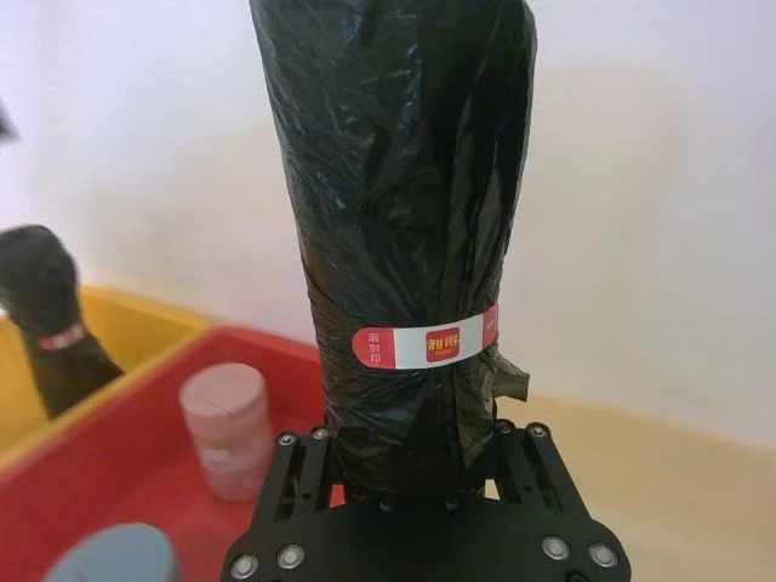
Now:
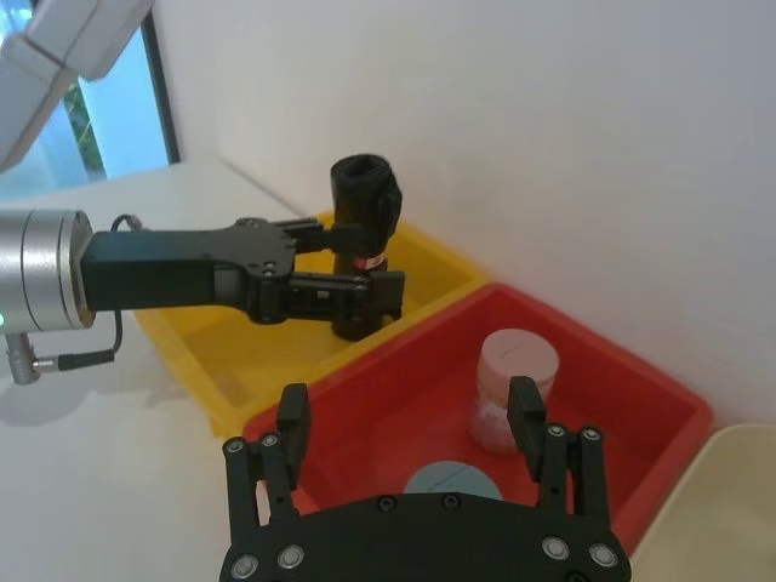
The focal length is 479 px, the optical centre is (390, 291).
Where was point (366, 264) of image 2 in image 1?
[56, 343]
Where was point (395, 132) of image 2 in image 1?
[87, 202]
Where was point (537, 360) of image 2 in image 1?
[235, 390]
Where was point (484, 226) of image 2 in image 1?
[195, 274]
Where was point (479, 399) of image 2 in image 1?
[197, 448]
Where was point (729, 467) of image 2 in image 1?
hidden
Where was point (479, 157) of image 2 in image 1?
[166, 208]
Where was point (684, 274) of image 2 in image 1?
hidden
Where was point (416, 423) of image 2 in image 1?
[148, 498]
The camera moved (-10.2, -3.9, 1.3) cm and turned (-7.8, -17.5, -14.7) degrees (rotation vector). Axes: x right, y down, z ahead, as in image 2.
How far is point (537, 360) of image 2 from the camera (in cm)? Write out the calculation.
Match in image 1: (235, 390)
Lens distortion: small
With the camera's turn undone = (235, 390) rotated by (7.8, 17.5, 14.7) degrees = (376, 299)
Disparity in x = 376 − 537 = -161 px
Pixels from centre = 376 − 390 = -14 px
Depth = (focal length × move right − pixels from centre × move ahead) ÷ disparity = (479 × (-10.2) − (-14) × 1.3) ÷ (-161) = (-4885.8 − (-18.2)) ÷ (-161) = -4867.6 ÷ (-161) = 30.2 cm
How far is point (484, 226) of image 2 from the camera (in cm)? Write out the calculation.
Match in image 1: (195, 274)
Lens distortion: small
With the camera's turn undone = (195, 274) rotated by (7.8, 17.5, 14.7) degrees = (366, 183)
Disparity in x = 366 − 484 = -118 px
Pixels from centre = 366 − 390 = -24 px
Depth = (focal length × move right − pixels from centre × move ahead) ÷ disparity = (479 × (-10.2) − (-24) × 1.3) ÷ (-118) = (-4885.8 − (-31.2)) ÷ (-118) = -4854.6 ÷ (-118) = 41.1 cm
